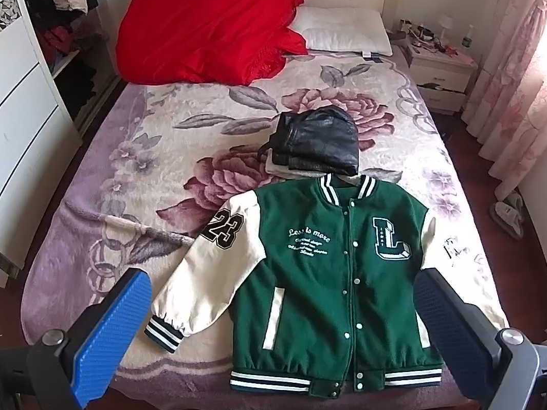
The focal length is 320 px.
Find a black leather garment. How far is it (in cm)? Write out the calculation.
Position in the image: (315, 144)
Edge pixels: (273, 133), (357, 142)
Size in the image = sqrt((357 - 273)**2 + (142 - 133)**2) = 84 px
Physical size ~ 22.6 cm
Distance from the camera = focal length * physical size / size in the image = 320 * 22.6 / 84 = 86.1 cm
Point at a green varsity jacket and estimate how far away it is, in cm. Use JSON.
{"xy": [331, 280], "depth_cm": 61.7}
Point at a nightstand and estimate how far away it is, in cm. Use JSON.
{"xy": [441, 72], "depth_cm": 145.7}
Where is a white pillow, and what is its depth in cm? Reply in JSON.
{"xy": [341, 31], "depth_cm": 132.9}
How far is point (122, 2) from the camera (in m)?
1.463
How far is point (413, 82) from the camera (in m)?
1.228
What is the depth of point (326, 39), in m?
1.313
